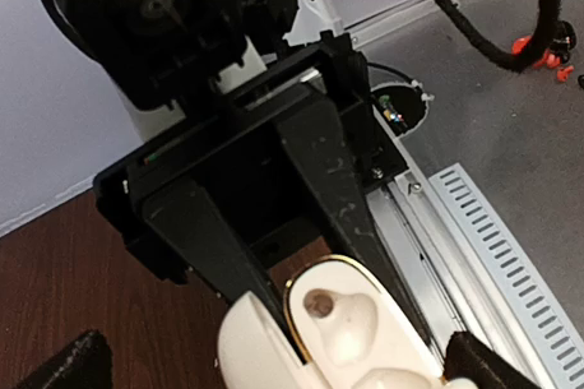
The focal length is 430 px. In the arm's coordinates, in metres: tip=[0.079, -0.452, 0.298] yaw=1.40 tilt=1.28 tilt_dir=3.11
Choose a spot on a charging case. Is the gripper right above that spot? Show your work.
Charging case: pixel (365, 374)
Spot straight below the gripper: (277, 361)
Offset right in the picture ≈ 0.021 m
Offset up in the picture ≈ -0.006 m
Picture right, in the arm's axes = (cos(yaw), sin(yaw)) = (cos(1.40), sin(1.40)) = (0.170, 0.985)
Picture up, in the arm's axes = (-sin(yaw), cos(yaw)) = (-0.985, 0.170)
Move = offset right × picture right + offset up × picture up = 0.021 × (0.170, 0.985) + (-0.006) × (-0.985, 0.170) = (0.009, 0.020) m
New position = tip + move = (0.079, -0.452) + (0.009, 0.020) = (0.088, -0.432) m
Length of the move = √(0.009² + 0.020²) = 0.022 m
Lined up (within 0.02 m)? 0.022 ≥ 0.02, so no
